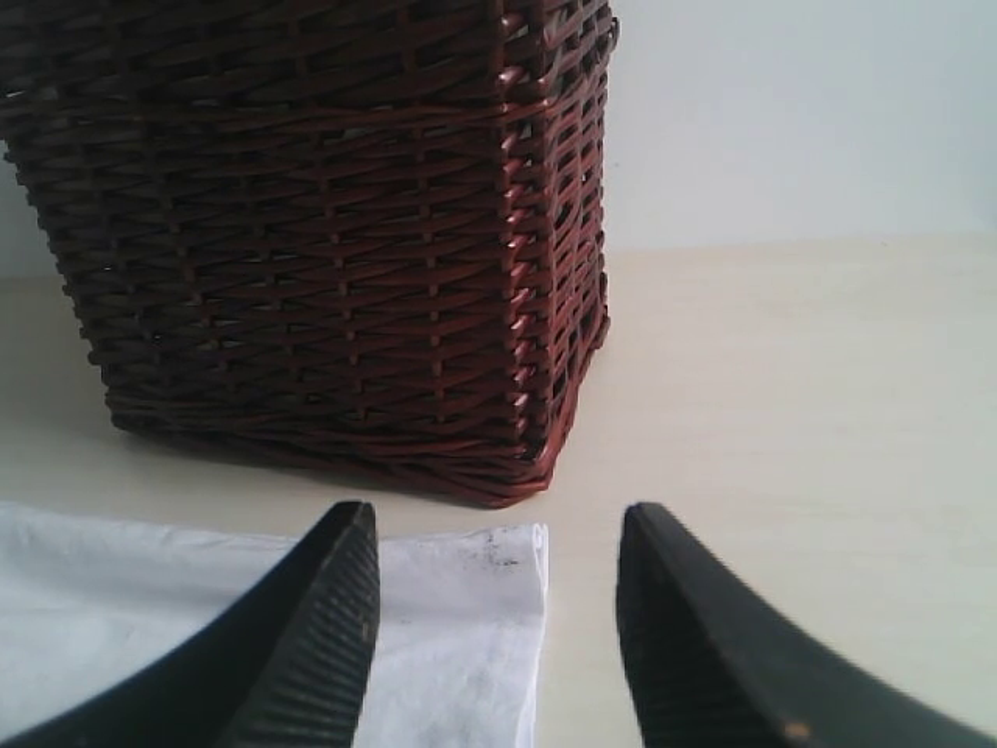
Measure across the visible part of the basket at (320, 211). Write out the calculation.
True size ≈ 30.4 cm
Opposite edges: (55, 253), (600, 253)
Size in pixels = 600 − 55 = 545 px
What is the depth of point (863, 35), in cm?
59.3
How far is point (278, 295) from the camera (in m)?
0.384
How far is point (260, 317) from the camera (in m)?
0.395
